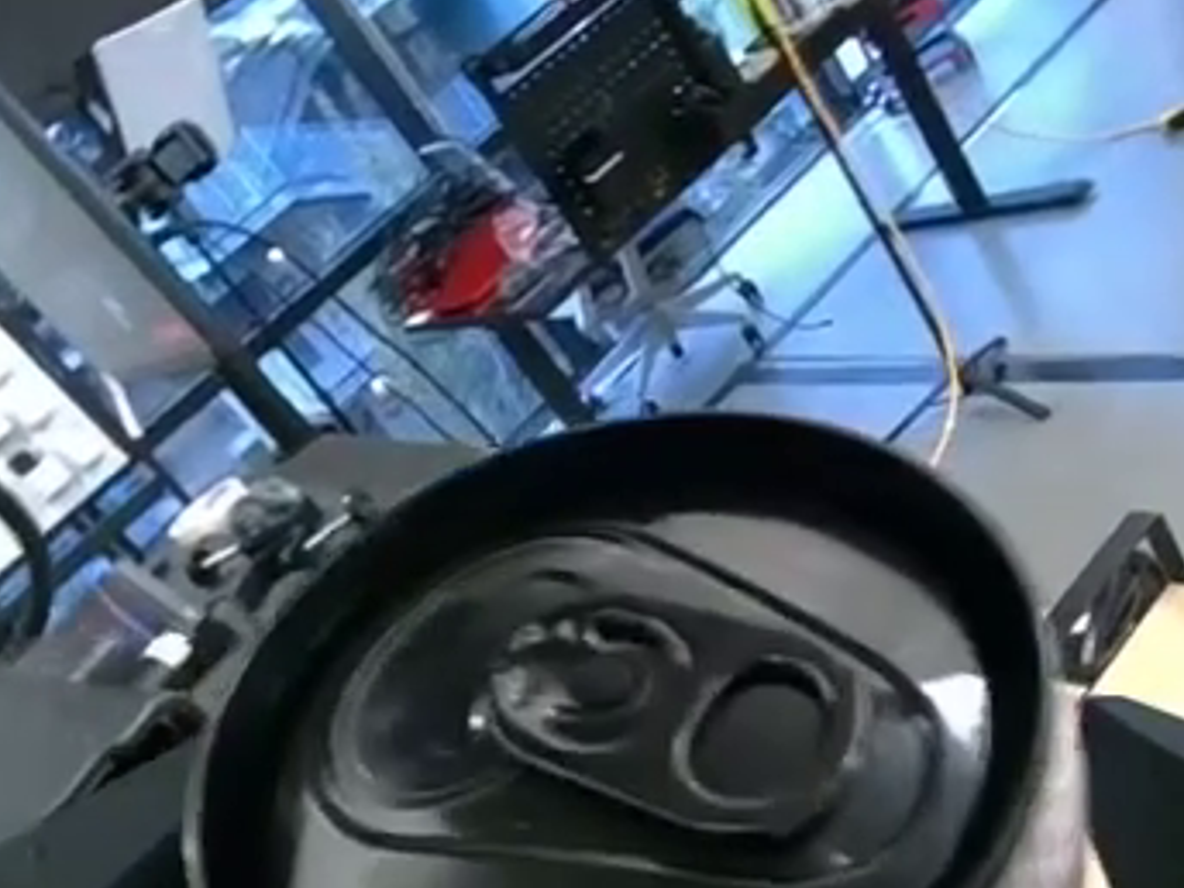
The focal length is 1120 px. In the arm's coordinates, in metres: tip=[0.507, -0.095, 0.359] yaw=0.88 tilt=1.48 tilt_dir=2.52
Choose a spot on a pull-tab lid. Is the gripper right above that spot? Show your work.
Pull-tab lid: pixel (624, 700)
Where the gripper would land: (736, 733)
Offset right in the image ≈ 0.004 m
Offset up in the image ≈ -0.025 m (measured in the arm's xy plane; from this camera angle, the point appears above the landing spot)
Image right, in the arm's axes = (cos(yaw), sin(yaw)) = (cos(0.88), sin(0.88)) = (0.637, 0.771)
Image up, in the arm's axes = (-sin(yaw), cos(yaw)) = (-0.771, 0.637)
Move = offset right * image right + offset up * image up = 0.004 * (0.637, 0.771) + (-0.025) * (-0.771, 0.637) = (0.022, -0.013) m
Goal = tip + move = (0.507, -0.095) + (0.022, -0.013) = (0.529, -0.108) m
Distance to move = sqrt(0.022^2 + (-0.013)^2) = 0.026 m
Lined up (within 0.02 m)? 0.026 >= 0.02, so no
